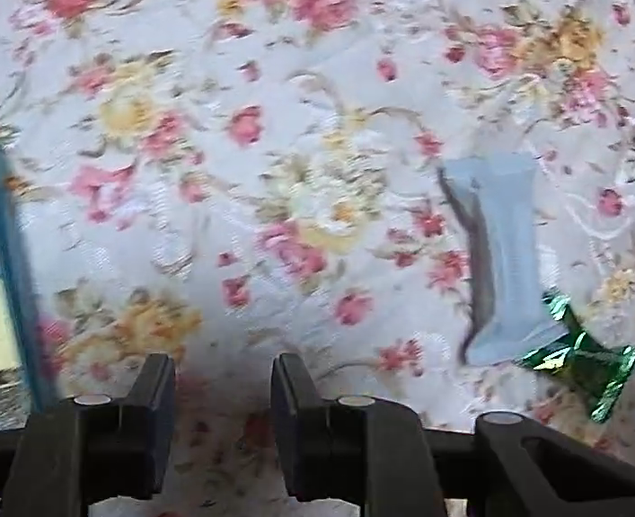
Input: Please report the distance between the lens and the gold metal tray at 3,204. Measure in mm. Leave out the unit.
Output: 219
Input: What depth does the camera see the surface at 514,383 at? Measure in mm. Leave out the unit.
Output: 258
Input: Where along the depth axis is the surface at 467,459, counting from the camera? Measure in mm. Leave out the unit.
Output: 97
